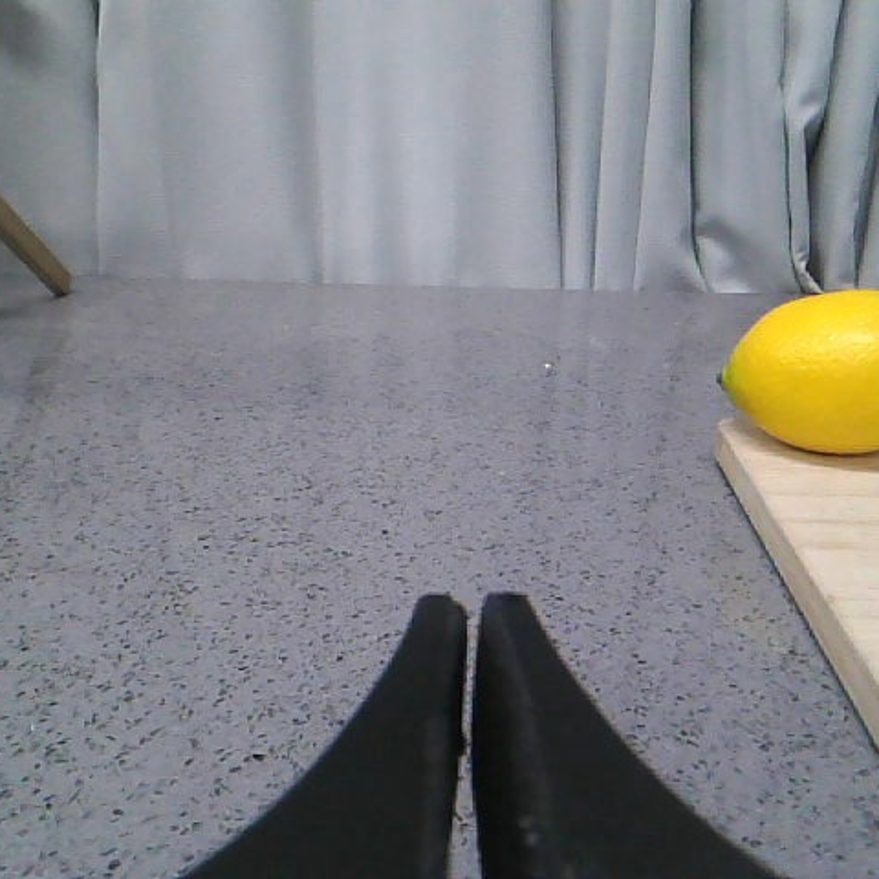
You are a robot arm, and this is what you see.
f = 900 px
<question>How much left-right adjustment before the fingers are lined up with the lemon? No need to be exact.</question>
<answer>Right 15 cm</answer>
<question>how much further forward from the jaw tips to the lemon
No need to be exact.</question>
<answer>23 cm</answer>
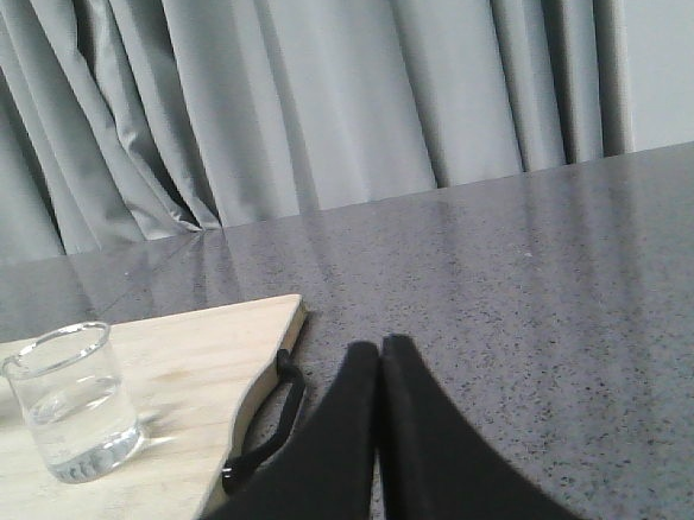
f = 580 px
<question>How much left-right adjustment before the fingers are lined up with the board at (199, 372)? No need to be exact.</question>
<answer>Left 11 cm</answer>
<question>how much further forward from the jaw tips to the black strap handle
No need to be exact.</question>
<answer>12 cm</answer>
